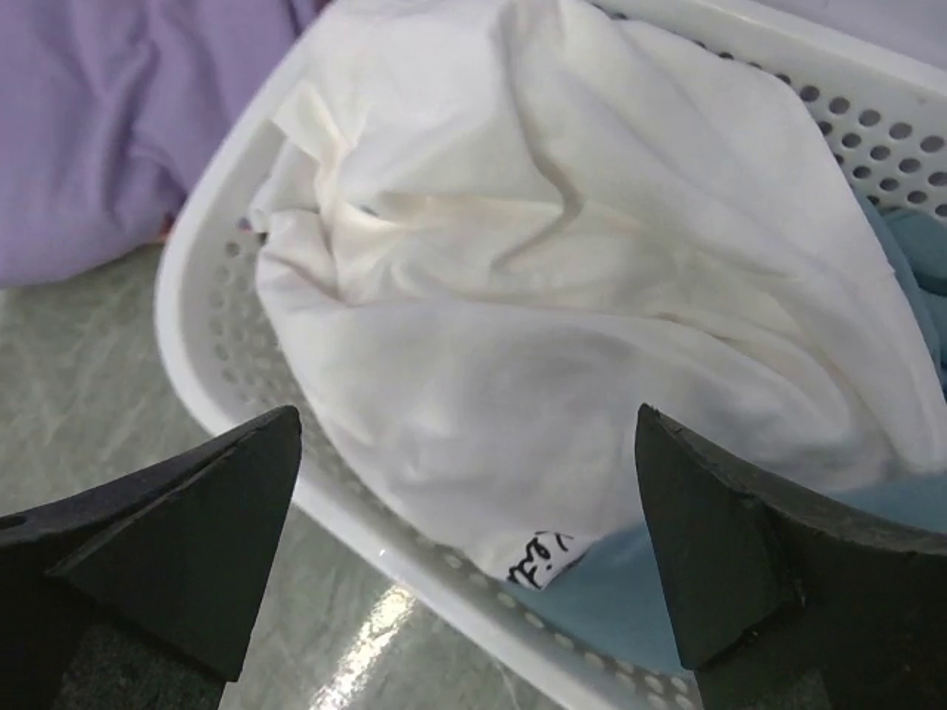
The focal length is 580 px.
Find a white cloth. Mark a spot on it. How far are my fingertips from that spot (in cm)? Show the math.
Where the fingertips would meet: pixel (465, 424), depth ≈ 14.9 cm
White cloth: pixel (583, 221), depth ≈ 22.2 cm
Forward = object depth - fingertip depth = 22.2 - 14.9 = 7.3 cm
Right of the fingertips ≈ 4.3 cm
Down from the fingertips ≈ -6.9 cm
Straight-line distance = sqrt(forward^2 + right^2 + down^2) = sqrt(7.3^2 + 4.3^2 + (-6.9)^2) = 10.9 cm
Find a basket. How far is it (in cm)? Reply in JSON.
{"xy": [876, 102], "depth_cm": 20.9}
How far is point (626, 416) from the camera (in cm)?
20.7
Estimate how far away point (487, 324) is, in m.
0.205
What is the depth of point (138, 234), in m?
0.294
